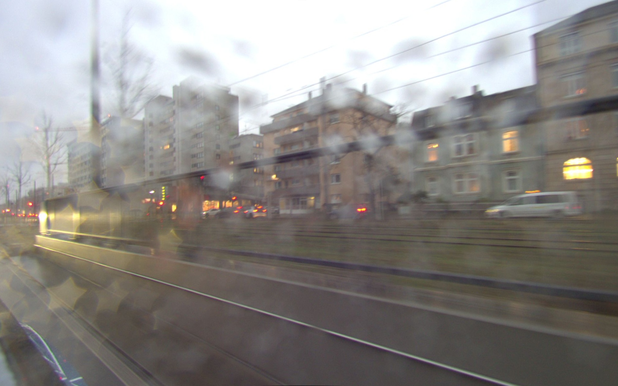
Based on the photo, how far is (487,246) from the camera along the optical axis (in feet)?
20.7

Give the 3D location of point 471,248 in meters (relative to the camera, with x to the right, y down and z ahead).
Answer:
(3.25, 1.08, 6.24)

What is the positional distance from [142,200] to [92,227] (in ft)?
244

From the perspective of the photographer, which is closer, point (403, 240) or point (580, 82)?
point (580, 82)

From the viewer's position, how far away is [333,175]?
44545 mm

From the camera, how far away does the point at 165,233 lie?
13.9m

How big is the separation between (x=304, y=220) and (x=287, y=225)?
663 centimetres

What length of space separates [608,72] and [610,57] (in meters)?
0.14

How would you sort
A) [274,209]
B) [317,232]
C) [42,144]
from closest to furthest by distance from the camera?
1. [317,232]
2. [42,144]
3. [274,209]

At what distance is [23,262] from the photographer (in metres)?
7.57

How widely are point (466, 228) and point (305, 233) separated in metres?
5.70

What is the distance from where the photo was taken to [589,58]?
2538 millimetres

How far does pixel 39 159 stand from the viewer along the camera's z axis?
15243 mm

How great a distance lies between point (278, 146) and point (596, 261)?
50971mm

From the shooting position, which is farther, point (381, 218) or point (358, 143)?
point (358, 143)

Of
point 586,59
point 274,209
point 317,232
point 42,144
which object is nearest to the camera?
point 586,59

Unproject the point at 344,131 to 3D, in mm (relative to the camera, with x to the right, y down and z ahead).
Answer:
(5403, -7885, 43275)

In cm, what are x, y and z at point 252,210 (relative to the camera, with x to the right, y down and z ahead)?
(-594, 206, 3664)

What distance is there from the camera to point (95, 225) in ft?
21.1

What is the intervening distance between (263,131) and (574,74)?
5536 cm

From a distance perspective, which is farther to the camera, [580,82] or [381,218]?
[381,218]

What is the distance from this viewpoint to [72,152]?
1672cm

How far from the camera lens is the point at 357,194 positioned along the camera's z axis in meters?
43.0
